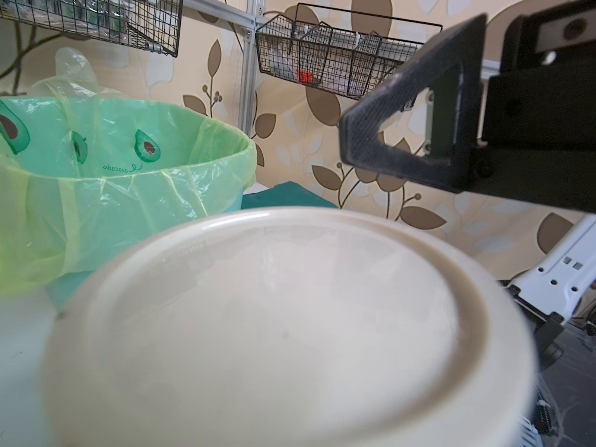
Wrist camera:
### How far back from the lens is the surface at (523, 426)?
35.9 centimetres.

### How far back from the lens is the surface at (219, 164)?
21.8 centimetres.

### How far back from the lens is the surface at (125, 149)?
33.9 centimetres.

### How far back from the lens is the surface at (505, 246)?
61.5 centimetres.

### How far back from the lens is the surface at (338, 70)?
56.7 centimetres.

